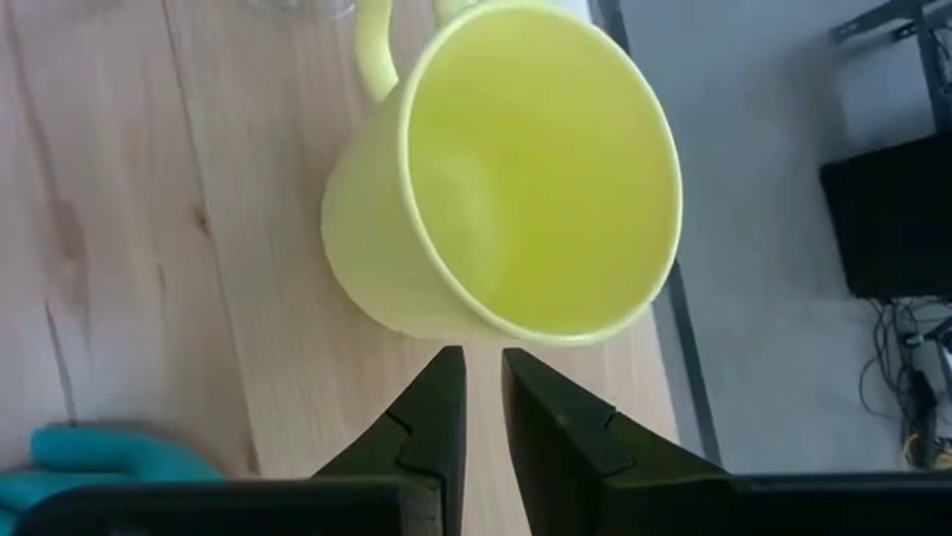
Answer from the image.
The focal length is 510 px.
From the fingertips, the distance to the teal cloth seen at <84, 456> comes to 24.2 centimeters.
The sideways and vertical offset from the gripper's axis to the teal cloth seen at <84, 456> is 18.7 centimeters left and 11.1 centimeters down.
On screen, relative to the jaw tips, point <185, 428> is lower.
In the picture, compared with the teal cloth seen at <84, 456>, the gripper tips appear higher.
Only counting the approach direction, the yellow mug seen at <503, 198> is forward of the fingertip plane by 8.8 centimeters.
